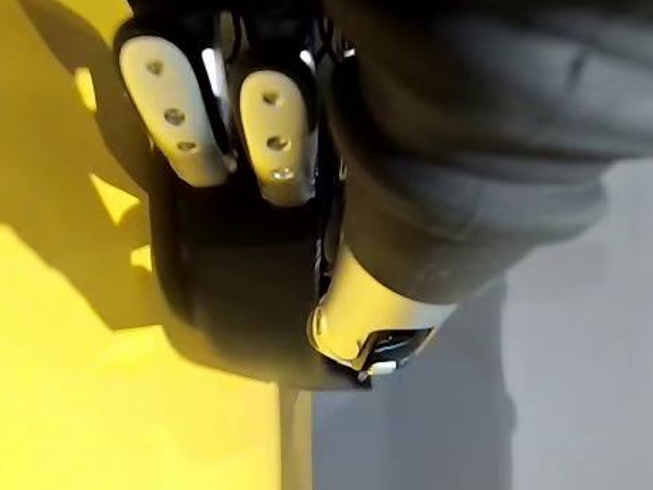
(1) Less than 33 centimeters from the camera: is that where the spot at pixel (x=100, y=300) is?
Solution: Yes
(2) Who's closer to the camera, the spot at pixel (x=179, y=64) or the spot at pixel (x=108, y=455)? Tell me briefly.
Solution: It looks like the spot at pixel (x=179, y=64) is nearer.
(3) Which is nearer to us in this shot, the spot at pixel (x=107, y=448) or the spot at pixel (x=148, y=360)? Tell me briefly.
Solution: Should be the spot at pixel (x=107, y=448).
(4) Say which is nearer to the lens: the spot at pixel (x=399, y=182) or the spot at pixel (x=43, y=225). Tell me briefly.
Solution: It looks like the spot at pixel (x=399, y=182) is nearer.
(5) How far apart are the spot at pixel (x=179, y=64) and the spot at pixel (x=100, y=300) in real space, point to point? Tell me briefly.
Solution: Roughly 8.9 centimeters in a straight line.
